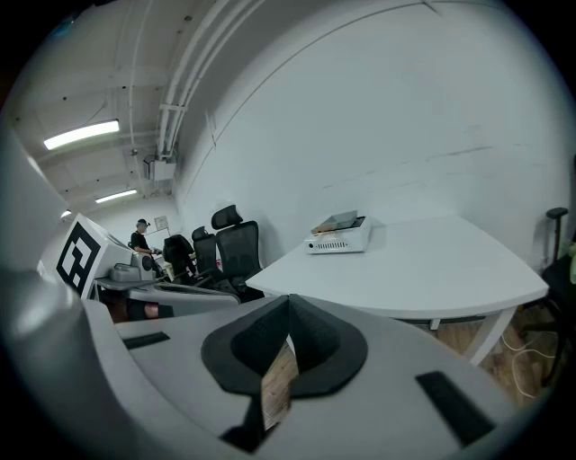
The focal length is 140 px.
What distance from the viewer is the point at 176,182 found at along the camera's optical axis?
11.242 ft

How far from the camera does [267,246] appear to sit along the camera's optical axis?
1440 millimetres

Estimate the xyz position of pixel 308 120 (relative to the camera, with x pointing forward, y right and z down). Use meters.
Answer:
(0.763, 0.128, -0.718)

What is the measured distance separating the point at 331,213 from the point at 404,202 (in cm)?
44.3

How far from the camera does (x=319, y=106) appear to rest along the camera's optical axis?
2.242ft

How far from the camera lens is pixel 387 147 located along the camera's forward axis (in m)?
0.559

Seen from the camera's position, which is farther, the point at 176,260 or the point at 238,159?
the point at 176,260

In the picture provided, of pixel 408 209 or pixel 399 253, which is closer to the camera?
pixel 399 253

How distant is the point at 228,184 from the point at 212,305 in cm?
172.7

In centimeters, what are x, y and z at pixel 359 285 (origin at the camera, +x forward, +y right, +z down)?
(33.6, 19.5, 15.7)

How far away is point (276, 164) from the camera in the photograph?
1.036m

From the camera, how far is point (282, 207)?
1142mm

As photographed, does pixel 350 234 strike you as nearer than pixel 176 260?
Yes

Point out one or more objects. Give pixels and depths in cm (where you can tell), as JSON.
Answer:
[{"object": "white table", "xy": [423, 260]}, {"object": "person", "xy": [140, 235]}, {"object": "white boxy appliance", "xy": [341, 235], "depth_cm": 53.5}]

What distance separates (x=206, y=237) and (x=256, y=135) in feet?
4.751

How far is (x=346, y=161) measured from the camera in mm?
717

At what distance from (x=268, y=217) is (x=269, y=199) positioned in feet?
0.583

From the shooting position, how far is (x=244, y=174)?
4.338 ft
